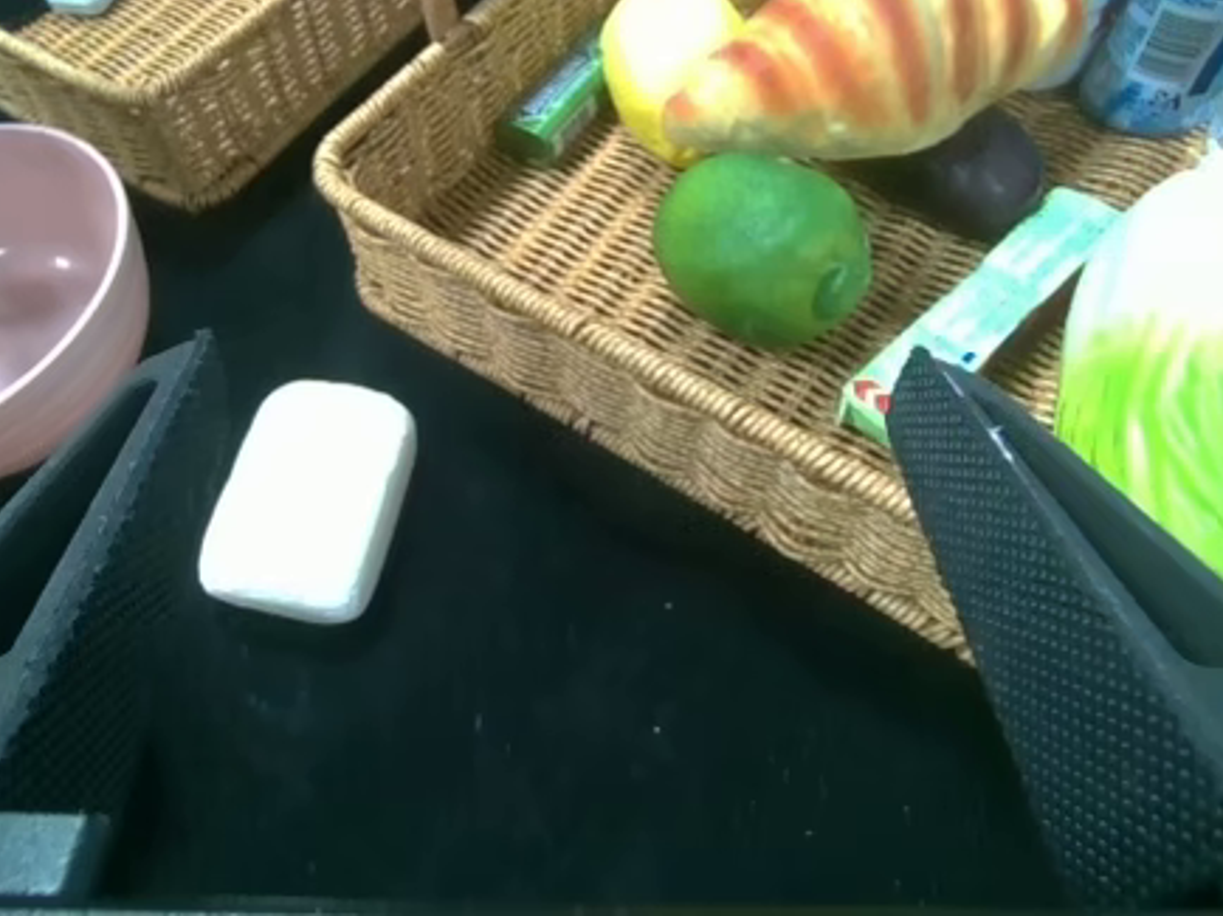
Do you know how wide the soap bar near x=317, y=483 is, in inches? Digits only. 2.4
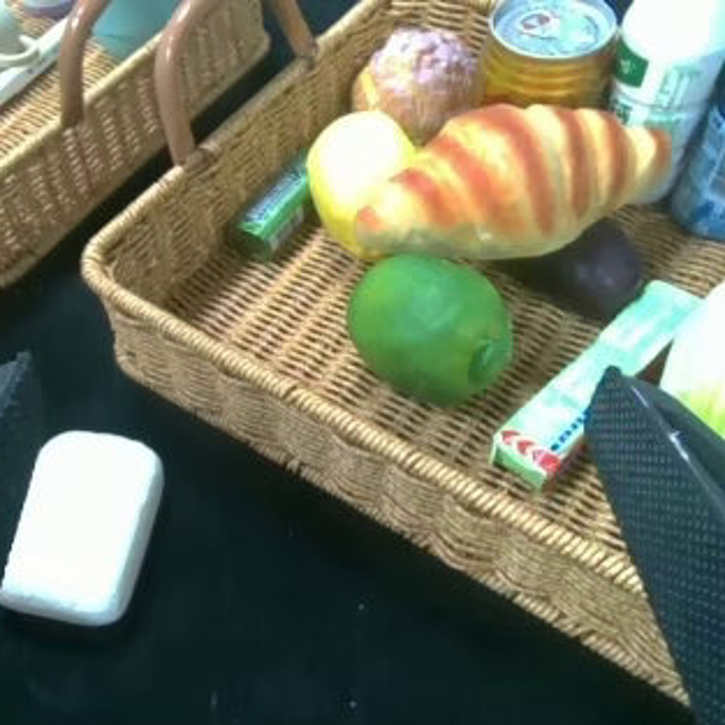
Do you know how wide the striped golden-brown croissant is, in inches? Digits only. 2.6
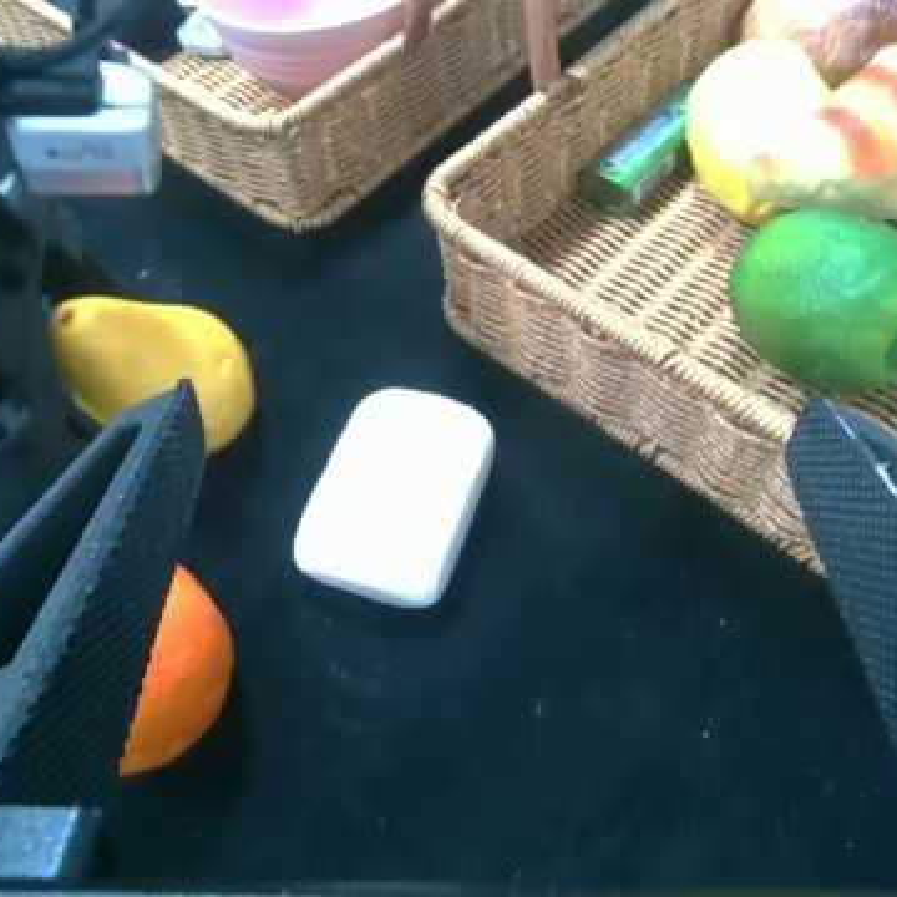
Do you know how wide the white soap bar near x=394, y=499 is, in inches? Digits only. 2.4
